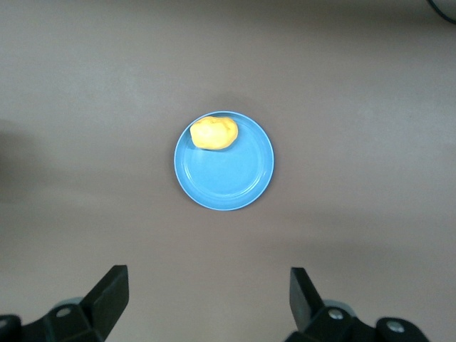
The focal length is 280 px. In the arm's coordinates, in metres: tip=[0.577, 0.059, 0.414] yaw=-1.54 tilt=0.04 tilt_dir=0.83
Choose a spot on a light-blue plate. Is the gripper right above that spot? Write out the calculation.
Light-blue plate: at (224, 179)
Spot straight below the gripper: (227, 183)
Error right in the picture ≈ -0.007 m
Error up in the picture ≈ 0.007 m
Picture right, in the arm's axes = (cos(yaw), sin(yaw)) = (cos(-1.54), sin(-1.54)) = (0.031, -1.000)
Picture up, in the arm's axes = (-sin(yaw), cos(yaw)) = (1.000, 0.031)
Move = error right · picture right + error up · picture up = -0.007 · (0.031, -1.000) + 0.007 · (1.000, 0.031) = (0.007, 0.007) m
Goal = tip + move = (0.577, 0.059) + (0.007, 0.007) = (0.584, 0.066) m
Length of the move = √(0.007² + 0.007²) = 0.010 m
Lined up (within 0.02 m)? 0.010 < 0.02, so yes
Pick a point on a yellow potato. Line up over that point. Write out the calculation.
Yellow potato: at (212, 132)
Spot straight below the gripper: (227, 183)
Error right in the picture ≈ -0.025 m
Error up in the picture ≈ 0.102 m
Picture right, in the arm's axes = (cos(yaw), sin(yaw)) = (cos(-1.54), sin(-1.54)) = (0.031, -1.000)
Picture up, in the arm's axes = (-sin(yaw), cos(yaw)) = (1.000, 0.031)
Move = error right · picture right + error up · picture up = -0.025 · (0.031, -1.000) + 0.102 · (1.000, 0.031) = (0.101, 0.028) m
Goal = tip + move = (0.577, 0.059) + (0.101, 0.028) = (0.678, 0.087) m
Length of the move = √(0.101² + 0.028²) = 0.105 m
Already lined up (within 0.02 m)? 0.105 ≥ 0.02, so no
